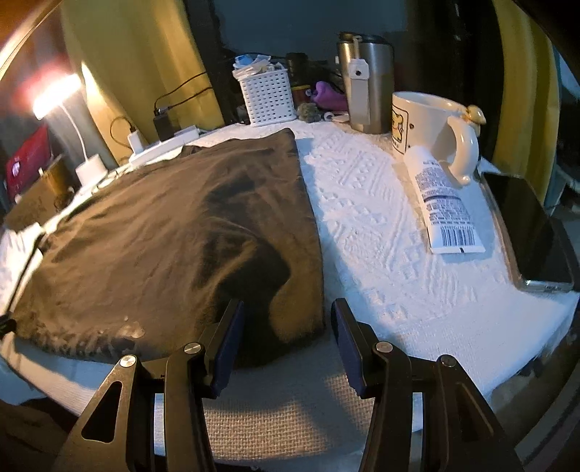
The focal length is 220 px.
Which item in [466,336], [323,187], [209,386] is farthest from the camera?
[323,187]

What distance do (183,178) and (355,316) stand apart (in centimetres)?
25.2

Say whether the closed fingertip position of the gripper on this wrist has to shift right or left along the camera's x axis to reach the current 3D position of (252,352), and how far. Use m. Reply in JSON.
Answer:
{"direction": "left", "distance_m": 0.020}

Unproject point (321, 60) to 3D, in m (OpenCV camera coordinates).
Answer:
(0.101, -0.574, 0.495)

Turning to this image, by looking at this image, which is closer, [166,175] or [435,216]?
[435,216]

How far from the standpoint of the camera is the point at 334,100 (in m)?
0.35

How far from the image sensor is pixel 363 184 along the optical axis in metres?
0.21

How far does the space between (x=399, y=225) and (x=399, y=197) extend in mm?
41

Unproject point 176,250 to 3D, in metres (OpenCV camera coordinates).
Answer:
(-0.086, 0.001, 0.159)

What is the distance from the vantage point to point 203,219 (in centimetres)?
16.9

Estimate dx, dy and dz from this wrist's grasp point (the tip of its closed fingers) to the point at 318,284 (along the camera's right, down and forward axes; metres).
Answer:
(0.017, -0.016, 0.005)

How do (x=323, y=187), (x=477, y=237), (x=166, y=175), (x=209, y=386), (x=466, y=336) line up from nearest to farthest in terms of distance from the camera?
(x=209, y=386) < (x=466, y=336) < (x=477, y=237) < (x=323, y=187) < (x=166, y=175)

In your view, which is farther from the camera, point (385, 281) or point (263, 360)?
point (385, 281)

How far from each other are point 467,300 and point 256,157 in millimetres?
263

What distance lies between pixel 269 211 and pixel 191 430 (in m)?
0.17

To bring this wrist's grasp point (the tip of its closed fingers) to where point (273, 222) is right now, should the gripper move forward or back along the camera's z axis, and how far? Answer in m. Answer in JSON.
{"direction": "forward", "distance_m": 0.049}

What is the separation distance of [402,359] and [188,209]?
196 millimetres

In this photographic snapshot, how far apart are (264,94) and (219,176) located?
0.26 meters

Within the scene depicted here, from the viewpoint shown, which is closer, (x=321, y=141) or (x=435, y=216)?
(x=435, y=216)

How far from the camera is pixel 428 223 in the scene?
0.472 ft

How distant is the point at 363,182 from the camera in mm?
211

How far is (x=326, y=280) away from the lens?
14.2 centimetres

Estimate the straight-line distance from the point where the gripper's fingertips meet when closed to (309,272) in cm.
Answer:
2.8

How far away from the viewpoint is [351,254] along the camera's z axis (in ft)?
0.50

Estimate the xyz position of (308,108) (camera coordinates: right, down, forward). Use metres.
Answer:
(0.037, -0.258, 0.352)

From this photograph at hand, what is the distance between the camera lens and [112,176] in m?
0.43

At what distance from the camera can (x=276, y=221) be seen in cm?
17.9
